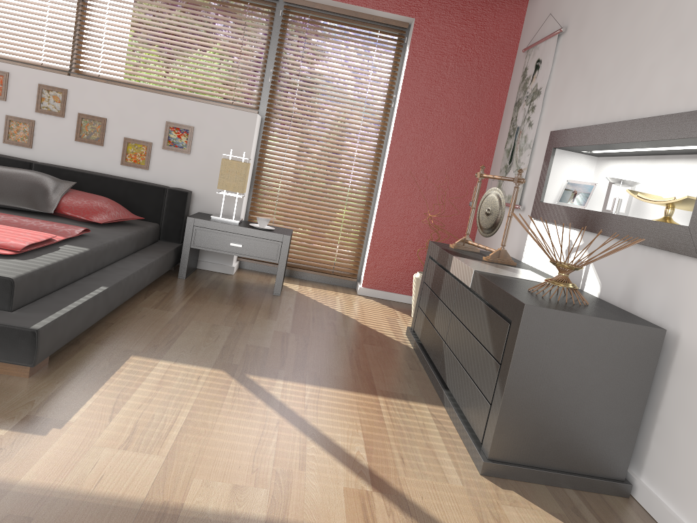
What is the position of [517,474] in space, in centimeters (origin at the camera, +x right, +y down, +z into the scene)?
(58, 73, 207)

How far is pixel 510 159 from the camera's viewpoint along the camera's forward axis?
4140 mm

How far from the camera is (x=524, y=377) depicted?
203cm

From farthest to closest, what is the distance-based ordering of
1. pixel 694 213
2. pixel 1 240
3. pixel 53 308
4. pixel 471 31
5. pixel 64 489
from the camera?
pixel 471 31
pixel 1 240
pixel 53 308
pixel 694 213
pixel 64 489

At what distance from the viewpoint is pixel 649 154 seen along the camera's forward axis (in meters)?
2.89

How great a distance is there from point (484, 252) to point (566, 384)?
1.62m

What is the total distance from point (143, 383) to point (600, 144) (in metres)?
2.29

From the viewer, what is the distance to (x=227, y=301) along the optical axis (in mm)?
3727

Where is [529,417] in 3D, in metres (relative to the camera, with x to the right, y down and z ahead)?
(0.62, 0.53, 2.06)

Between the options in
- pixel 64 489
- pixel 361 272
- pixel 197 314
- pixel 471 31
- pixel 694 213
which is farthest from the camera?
pixel 361 272

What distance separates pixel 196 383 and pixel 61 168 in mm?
2540

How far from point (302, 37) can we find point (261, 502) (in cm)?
381

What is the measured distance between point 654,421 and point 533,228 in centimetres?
162

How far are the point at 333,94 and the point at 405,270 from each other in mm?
1467

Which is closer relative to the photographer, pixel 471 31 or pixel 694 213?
pixel 694 213

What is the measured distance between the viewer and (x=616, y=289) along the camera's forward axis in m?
2.52

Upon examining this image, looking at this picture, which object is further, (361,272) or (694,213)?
(361,272)

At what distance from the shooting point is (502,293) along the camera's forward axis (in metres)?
2.22

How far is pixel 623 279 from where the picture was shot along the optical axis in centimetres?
248

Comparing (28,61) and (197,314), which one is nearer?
(197,314)

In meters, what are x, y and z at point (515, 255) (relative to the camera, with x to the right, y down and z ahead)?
(1.04, -0.04, 3.76)

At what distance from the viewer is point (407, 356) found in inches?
130

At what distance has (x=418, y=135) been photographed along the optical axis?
15.0 ft
